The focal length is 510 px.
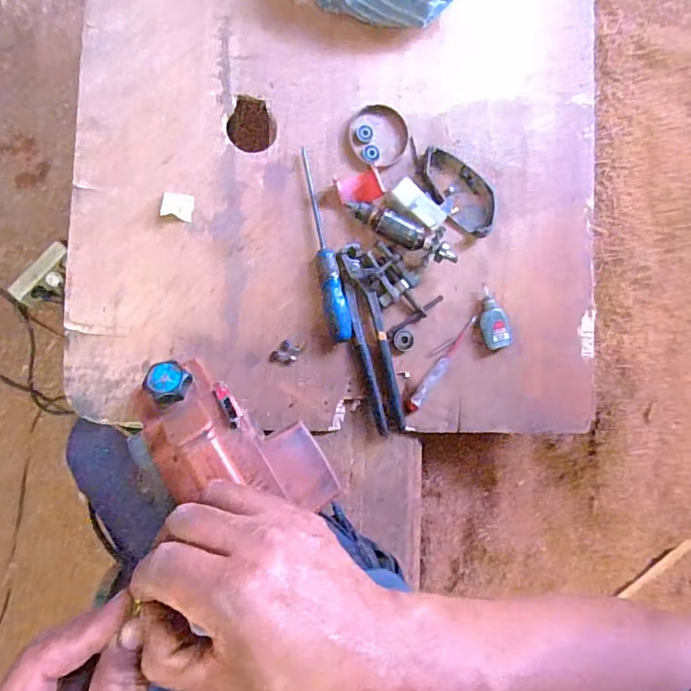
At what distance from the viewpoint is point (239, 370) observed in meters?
0.58

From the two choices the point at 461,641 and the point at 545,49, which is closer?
the point at 461,641

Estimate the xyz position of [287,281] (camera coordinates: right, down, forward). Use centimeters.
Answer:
(-6.7, -7.5, 59.2)

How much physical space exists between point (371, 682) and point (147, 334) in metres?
0.43

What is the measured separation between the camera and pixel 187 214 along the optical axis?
1.844ft

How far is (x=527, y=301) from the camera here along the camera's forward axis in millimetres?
657

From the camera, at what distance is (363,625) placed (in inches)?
9.29

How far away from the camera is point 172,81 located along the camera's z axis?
574 millimetres

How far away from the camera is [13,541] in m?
1.17

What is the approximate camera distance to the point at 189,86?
22.73 inches

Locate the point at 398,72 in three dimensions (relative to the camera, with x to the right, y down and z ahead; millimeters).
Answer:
(66, -341, 633)

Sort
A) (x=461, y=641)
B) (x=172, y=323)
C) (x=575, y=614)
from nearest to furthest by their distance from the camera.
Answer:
(x=461, y=641) → (x=575, y=614) → (x=172, y=323)

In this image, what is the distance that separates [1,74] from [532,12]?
125.2 centimetres

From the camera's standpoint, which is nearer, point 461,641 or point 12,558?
point 461,641

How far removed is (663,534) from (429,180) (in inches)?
25.25

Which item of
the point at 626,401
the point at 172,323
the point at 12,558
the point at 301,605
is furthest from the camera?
the point at 12,558

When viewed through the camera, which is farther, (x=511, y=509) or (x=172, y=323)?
(x=511, y=509)

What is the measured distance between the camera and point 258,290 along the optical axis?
58.6 centimetres

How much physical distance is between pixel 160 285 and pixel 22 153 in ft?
3.22

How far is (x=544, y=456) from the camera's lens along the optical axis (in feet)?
2.43

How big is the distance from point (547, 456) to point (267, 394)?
16.99 inches

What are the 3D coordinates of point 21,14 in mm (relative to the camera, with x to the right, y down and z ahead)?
(-771, -790, 1206)

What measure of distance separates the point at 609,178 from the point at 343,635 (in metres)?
0.69
